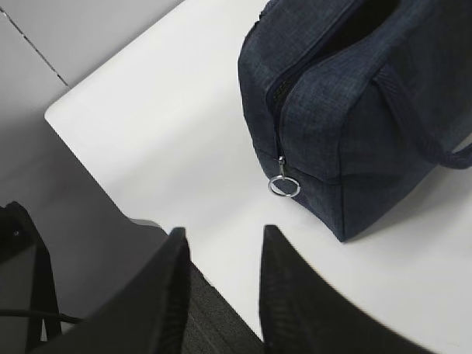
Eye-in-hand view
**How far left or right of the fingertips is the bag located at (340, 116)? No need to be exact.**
Right: 8 cm.

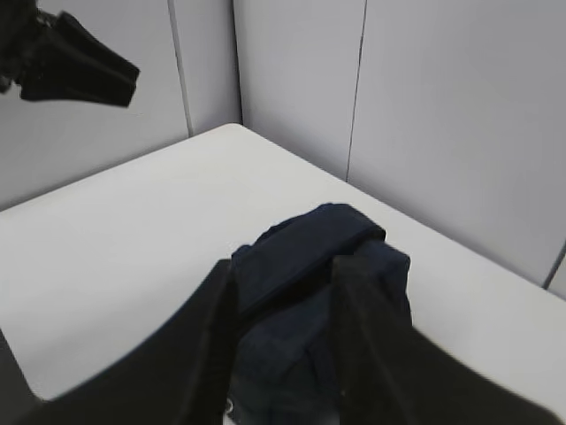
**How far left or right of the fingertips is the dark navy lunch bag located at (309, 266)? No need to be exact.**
Right: 3 cm.

